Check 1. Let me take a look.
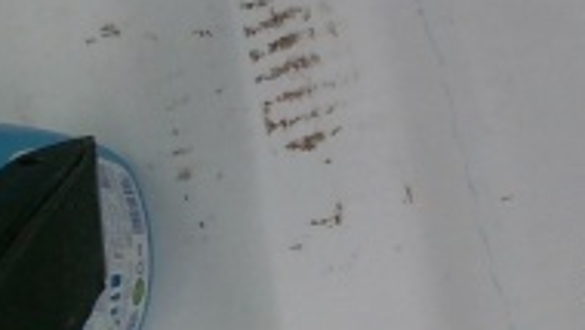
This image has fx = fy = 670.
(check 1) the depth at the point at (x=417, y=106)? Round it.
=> about 28 centimetres
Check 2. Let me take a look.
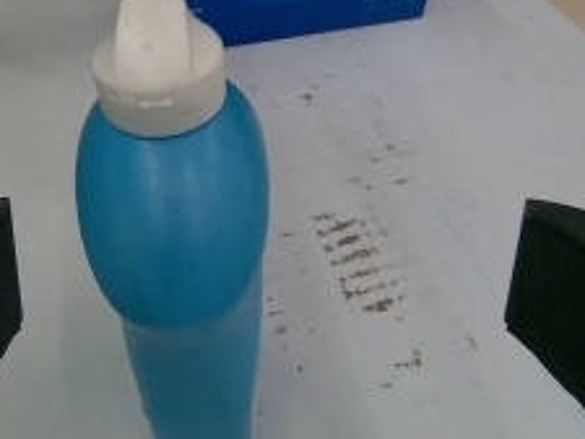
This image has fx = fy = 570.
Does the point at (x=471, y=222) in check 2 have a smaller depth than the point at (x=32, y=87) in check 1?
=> no
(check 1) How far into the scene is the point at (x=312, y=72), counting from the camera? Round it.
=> about 29 centimetres
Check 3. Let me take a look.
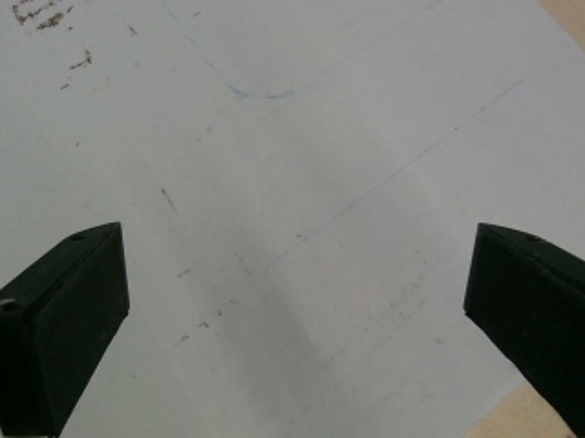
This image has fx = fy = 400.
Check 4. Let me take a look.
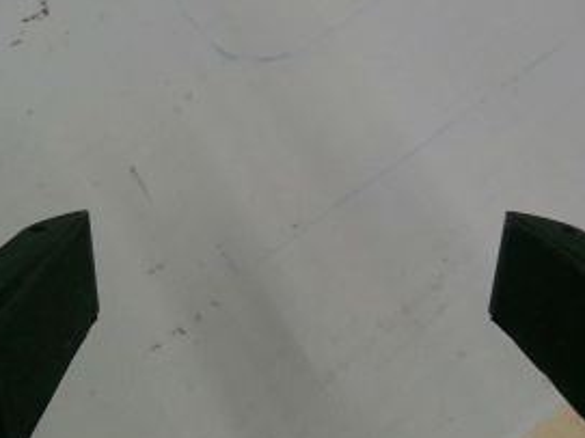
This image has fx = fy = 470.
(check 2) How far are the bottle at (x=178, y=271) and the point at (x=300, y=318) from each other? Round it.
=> about 18 centimetres
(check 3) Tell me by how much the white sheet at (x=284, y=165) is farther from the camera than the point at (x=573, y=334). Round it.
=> about 15 centimetres
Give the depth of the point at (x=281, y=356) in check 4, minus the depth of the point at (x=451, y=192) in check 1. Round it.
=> -8 centimetres
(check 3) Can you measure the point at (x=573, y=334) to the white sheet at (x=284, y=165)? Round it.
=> about 16 centimetres
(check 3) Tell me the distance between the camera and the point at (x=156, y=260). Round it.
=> about 20 centimetres
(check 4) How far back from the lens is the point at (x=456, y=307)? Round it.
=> about 21 centimetres
